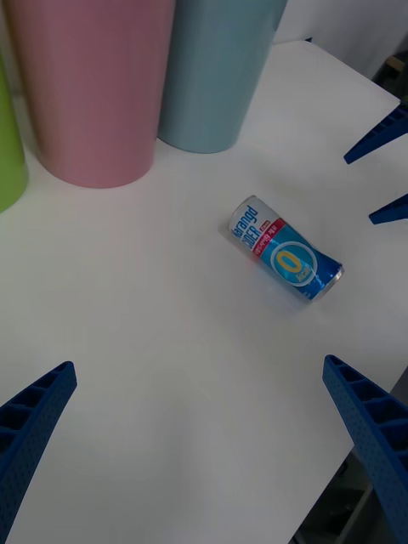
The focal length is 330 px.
Calculate the distance from the pink bin @ (89, 86) to the surface at (37, 232).

14.9 cm.

depth from camera for the surface at (80, 405)

27.0 cm.

Tell me the distance between the can @ (285, 259) and the surface at (92, 92).

24.3 cm.

